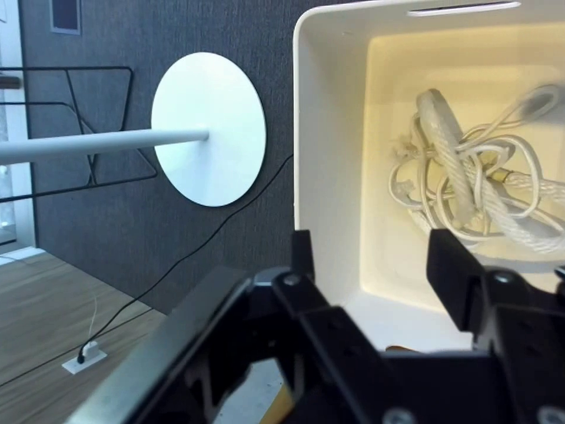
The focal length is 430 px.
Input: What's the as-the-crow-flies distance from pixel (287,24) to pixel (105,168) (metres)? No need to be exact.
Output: 1.2 meters
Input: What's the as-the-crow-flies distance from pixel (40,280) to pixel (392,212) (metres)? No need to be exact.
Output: 2.4 meters
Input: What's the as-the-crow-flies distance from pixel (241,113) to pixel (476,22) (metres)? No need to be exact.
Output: 1.2 meters
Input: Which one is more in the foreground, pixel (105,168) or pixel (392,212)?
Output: Pixel (392,212)
